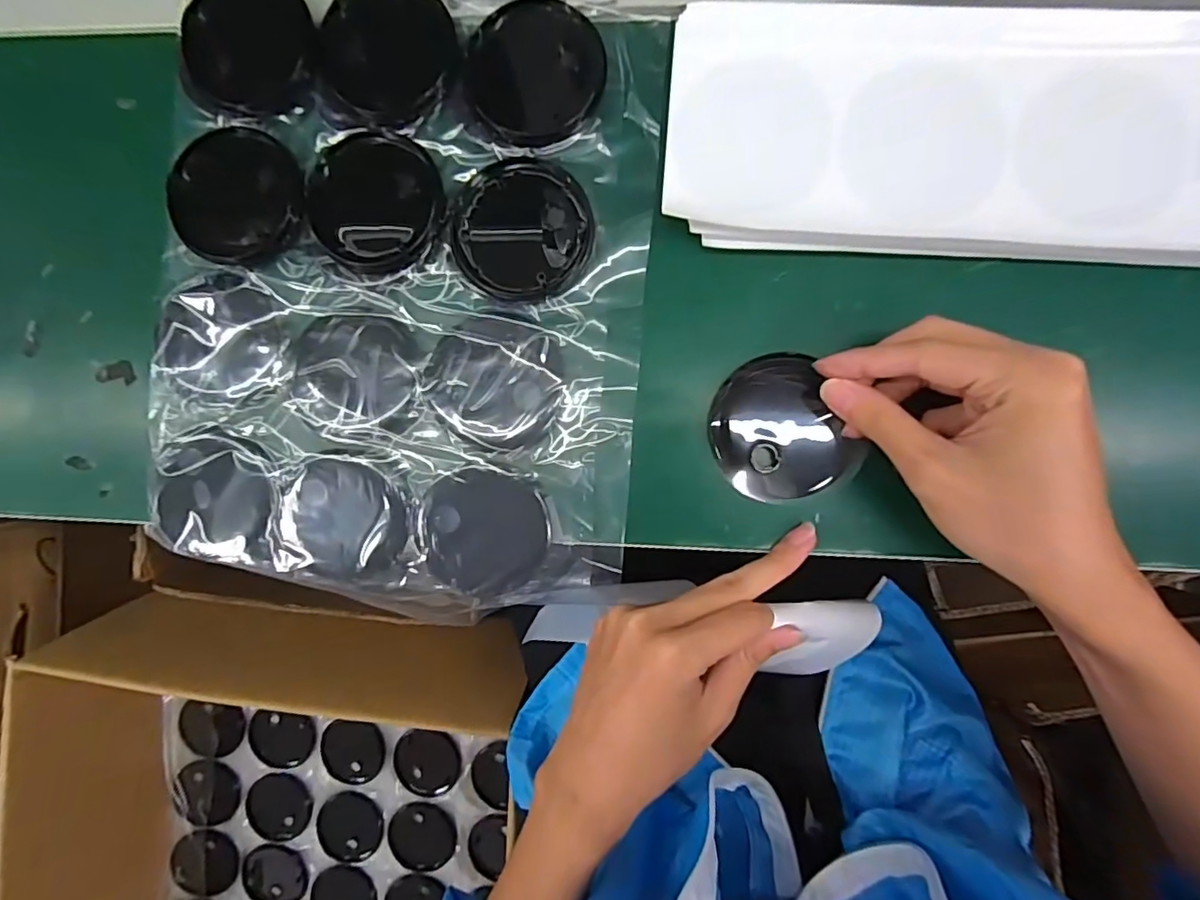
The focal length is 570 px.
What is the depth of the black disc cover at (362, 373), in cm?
32.2
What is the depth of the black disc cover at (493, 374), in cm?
31.5
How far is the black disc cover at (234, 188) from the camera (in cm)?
32.3
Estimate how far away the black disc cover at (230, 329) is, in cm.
32.6
